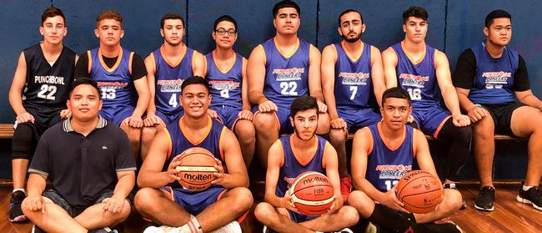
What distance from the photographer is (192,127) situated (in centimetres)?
370

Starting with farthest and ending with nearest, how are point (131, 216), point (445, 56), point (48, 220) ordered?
point (445, 56) → point (131, 216) → point (48, 220)

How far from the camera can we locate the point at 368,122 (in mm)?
4516

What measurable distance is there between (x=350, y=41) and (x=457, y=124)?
1.08 m

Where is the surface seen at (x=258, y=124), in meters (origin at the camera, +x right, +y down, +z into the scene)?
(-0.09, 0.06, 4.07)

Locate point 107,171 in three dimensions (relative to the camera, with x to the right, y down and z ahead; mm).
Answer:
(-1058, 355, 3594)

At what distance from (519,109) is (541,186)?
2.52 ft

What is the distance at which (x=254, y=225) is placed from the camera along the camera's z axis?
3.88 metres

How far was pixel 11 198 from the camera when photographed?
4086mm

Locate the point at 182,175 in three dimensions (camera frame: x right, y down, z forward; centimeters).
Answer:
(-53, 35, 331)

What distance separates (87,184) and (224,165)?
892 millimetres

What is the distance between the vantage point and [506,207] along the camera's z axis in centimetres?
432

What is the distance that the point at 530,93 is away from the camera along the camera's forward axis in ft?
15.7

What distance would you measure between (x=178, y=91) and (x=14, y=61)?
1.51 metres

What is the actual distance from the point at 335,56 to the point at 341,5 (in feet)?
1.93

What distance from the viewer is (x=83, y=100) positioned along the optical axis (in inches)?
136

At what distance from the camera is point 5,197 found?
14.4ft

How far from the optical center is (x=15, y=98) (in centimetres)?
429

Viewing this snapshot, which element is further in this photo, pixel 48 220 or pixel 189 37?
pixel 189 37

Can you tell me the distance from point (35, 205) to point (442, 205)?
2.51 metres

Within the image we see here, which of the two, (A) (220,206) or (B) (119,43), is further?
(B) (119,43)

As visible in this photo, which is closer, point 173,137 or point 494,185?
point 173,137

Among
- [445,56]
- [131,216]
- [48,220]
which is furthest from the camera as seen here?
[445,56]
